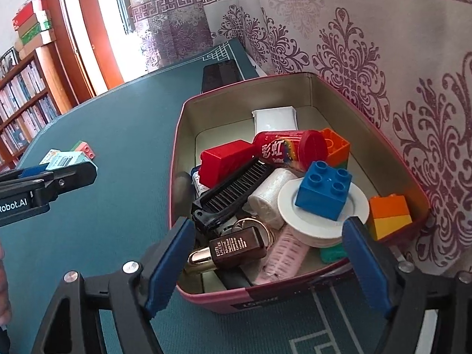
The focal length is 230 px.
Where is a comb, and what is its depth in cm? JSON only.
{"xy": [231, 192], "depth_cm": 19.0}
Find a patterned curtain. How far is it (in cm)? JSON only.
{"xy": [440, 91], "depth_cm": 9.2}
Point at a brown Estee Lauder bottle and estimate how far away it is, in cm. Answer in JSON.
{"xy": [231, 248], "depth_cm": 14.5}
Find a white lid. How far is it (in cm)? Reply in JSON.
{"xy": [310, 226], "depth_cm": 14.2}
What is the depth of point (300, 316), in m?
0.139
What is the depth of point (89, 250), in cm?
19.4
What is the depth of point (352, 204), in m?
0.158
